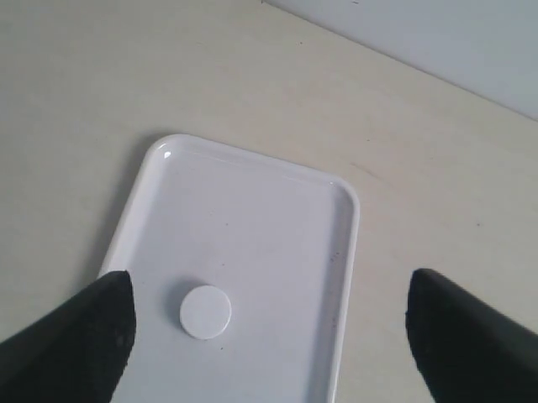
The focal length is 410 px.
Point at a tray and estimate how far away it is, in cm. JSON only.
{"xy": [276, 252], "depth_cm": 34.8}
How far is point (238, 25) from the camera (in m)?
0.426
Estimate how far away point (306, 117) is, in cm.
40.1
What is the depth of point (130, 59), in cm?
39.3
